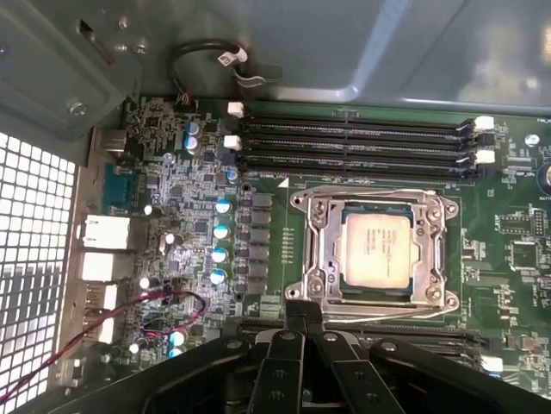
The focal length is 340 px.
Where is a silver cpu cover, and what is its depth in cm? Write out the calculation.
Pixel: (362, 245)
Endpoints: (304, 252), (443, 257)
Size in the image = sqrt((443 - 304)^2 + (257 - 252)^2) = 139 px
Real size ≈ 8.1 cm
Depth = focal length * real size / size in the image = 340 * 8.1 / 139 = 19.8 cm
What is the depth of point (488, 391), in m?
0.08
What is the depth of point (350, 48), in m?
0.17
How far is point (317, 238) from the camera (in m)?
0.20
